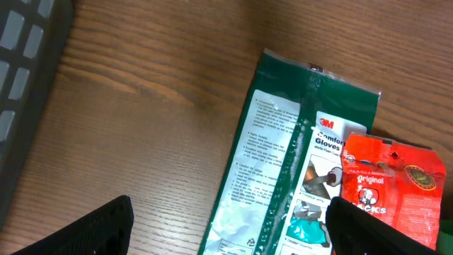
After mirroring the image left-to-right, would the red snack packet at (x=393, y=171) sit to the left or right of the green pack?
Left
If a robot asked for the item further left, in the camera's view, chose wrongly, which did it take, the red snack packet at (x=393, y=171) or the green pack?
The red snack packet
